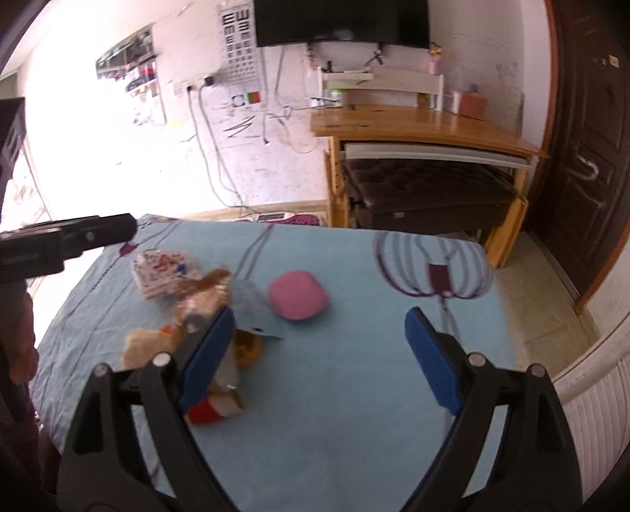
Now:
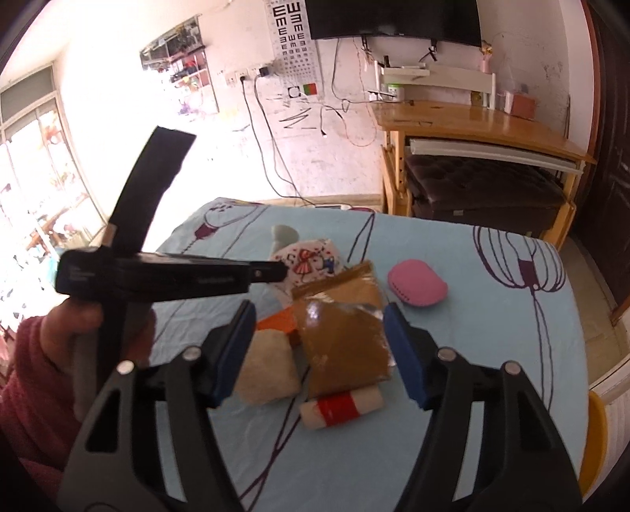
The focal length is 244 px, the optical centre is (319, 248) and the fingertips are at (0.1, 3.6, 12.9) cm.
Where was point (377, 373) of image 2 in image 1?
[226, 384]
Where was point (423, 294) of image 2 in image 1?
[299, 306]
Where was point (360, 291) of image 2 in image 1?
[212, 299]
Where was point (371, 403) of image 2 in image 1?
[229, 408]
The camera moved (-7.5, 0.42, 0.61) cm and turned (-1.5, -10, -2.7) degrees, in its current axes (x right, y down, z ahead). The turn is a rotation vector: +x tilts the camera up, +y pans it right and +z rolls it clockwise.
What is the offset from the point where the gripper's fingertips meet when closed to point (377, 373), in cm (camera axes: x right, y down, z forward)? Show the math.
In image 1: (226, 384)
Lens distortion: too large to triangulate
Estimated depth ~ 13.6 cm
Right of the camera ~ 3.7 cm
Down from the camera ~ 7.9 cm
From the fingertips = (right, down, depth) - fingertips = (3.7, 7.9, 13.6) - (0.1, 3.6, 12.9) = (3.6, 4.3, 0.7) cm
Between the fingers? no
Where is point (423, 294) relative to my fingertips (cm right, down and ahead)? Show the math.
In image 1: (299, 306)
Lens distortion: too large to triangulate
Estimated depth ~ 19.3 cm
Right of the camera ~ 9.0 cm
Down from the camera ~ 4.0 cm
From the fingertips = (right, down, depth) - fingertips = (9.0, 4.0, 19.3) - (0.1, 3.6, 12.9) = (8.9, 0.4, 6.4) cm
Between the fingers? no
